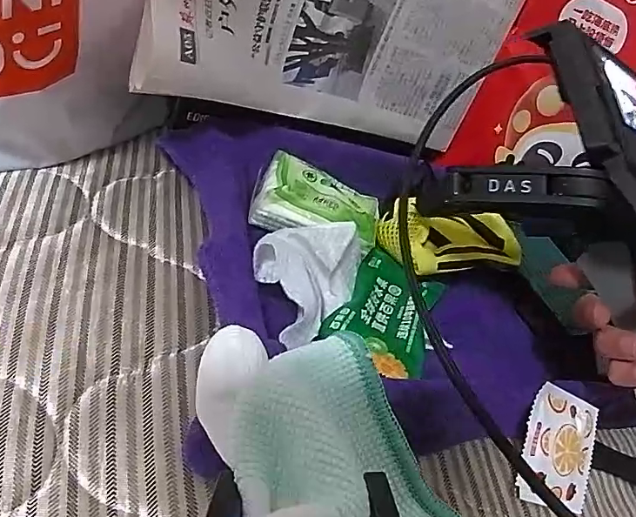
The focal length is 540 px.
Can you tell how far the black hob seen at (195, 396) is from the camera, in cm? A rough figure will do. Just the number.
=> No black hob visible.
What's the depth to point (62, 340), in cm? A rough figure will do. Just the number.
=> 22
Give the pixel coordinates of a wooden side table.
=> No wooden side table in this image.
